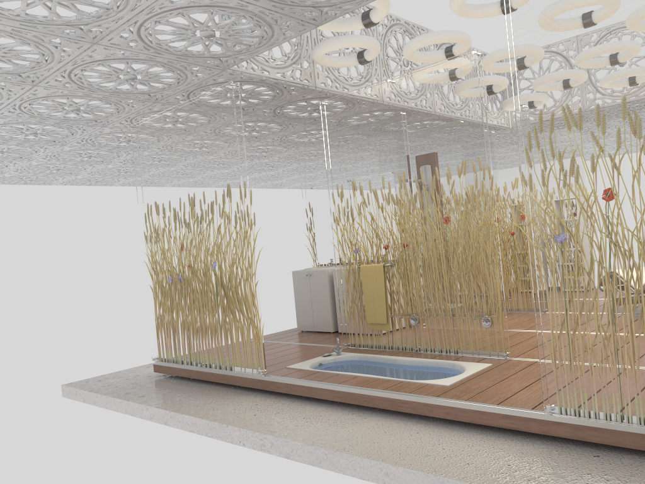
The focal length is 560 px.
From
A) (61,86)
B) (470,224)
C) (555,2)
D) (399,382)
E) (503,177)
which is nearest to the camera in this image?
(555,2)

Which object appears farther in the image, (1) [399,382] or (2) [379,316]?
(2) [379,316]

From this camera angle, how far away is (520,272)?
711 centimetres

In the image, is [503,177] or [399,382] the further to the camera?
[503,177]

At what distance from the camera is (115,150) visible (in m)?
8.28

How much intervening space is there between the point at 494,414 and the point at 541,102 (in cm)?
187

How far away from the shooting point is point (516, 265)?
714cm

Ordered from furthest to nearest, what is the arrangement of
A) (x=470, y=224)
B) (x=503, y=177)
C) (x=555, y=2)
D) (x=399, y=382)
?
(x=503, y=177)
(x=470, y=224)
(x=399, y=382)
(x=555, y=2)

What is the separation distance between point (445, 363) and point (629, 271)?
2.17m

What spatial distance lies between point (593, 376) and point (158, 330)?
173 inches

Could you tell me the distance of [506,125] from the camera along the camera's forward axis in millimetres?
7125

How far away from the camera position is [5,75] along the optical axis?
4.77m

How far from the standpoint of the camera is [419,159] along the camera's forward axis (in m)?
5.12

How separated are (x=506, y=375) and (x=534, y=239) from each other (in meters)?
1.41

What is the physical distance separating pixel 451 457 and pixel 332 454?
73cm

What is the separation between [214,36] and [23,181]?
299 inches

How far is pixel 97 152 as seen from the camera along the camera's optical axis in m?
8.35

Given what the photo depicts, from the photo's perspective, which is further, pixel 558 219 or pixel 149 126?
pixel 149 126

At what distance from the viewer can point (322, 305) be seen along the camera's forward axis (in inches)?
275

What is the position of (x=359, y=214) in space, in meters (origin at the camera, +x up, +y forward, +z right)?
(0.28, 5.63, 0.37)

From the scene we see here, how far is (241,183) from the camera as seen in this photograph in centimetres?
491

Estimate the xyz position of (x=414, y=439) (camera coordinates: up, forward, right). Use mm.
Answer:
(-1227, 3470, 573)

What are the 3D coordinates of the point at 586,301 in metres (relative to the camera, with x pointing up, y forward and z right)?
(-0.32, 3.00, 1.42)
